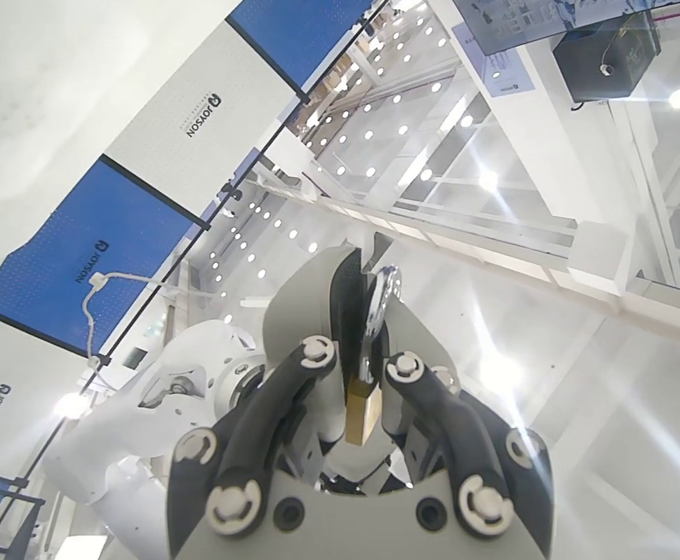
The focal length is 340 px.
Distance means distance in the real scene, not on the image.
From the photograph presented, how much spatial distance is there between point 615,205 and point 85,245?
5504 mm

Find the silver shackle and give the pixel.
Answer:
[381, 305]

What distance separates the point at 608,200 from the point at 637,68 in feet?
5.313

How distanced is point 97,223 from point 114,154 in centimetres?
56.3

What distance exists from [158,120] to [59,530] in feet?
27.062

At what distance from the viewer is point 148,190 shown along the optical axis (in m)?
2.810

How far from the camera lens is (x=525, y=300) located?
5970 mm

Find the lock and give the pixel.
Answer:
(361, 411)

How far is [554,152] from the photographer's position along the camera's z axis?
3.432 meters

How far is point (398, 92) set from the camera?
873.1cm

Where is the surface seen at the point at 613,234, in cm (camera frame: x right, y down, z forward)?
(356.7, -59.9, 400.5)

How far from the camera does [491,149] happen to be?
7.160m

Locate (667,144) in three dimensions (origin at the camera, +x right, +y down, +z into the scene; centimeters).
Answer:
(515.6, -215.5, 463.6)

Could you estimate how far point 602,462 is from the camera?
3996 mm

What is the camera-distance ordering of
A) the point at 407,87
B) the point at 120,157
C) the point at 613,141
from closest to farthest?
the point at 120,157
the point at 613,141
the point at 407,87

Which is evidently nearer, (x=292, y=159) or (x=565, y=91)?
(x=565, y=91)

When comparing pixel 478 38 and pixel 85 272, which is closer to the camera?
pixel 478 38

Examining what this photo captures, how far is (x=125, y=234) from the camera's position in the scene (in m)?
2.863

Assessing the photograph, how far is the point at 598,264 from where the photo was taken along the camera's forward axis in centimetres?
406.6
